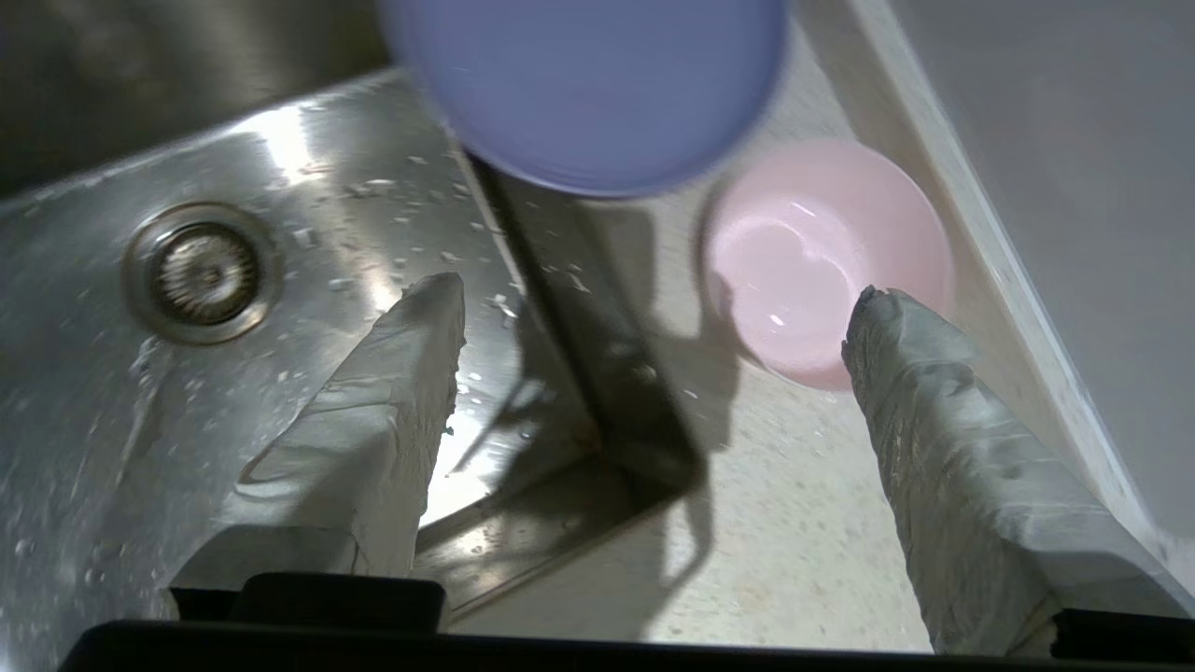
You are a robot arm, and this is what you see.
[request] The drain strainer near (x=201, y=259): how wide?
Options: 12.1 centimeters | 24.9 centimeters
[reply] 12.1 centimeters
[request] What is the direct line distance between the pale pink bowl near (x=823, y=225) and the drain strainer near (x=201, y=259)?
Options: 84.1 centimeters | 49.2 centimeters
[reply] 49.2 centimeters
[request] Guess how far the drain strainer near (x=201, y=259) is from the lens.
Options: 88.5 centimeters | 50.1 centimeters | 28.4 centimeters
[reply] 50.1 centimeters
